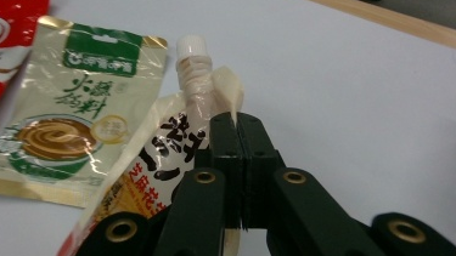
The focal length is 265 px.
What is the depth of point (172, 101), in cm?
16.7
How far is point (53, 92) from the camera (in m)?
0.238
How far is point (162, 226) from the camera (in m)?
0.064
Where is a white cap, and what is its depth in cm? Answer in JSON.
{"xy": [191, 48], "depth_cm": 17.0}
